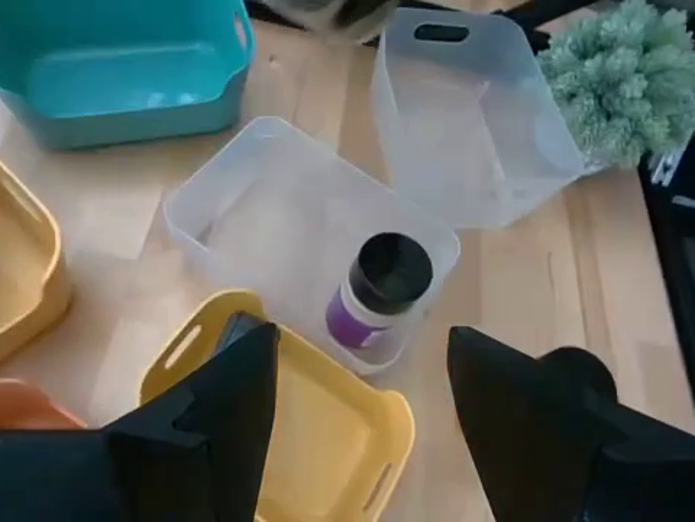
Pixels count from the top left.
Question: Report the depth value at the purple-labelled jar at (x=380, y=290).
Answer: about 10.4 inches

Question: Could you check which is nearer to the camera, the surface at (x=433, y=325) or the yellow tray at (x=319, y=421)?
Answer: the yellow tray at (x=319, y=421)

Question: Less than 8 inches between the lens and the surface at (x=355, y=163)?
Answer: no

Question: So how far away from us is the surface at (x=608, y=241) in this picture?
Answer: about 18.7 inches

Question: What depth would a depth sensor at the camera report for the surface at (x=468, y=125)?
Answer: about 19.8 inches

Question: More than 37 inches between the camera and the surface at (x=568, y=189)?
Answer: no

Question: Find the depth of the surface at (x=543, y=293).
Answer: about 16.8 inches

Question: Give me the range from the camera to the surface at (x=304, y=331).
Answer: about 12.5 inches

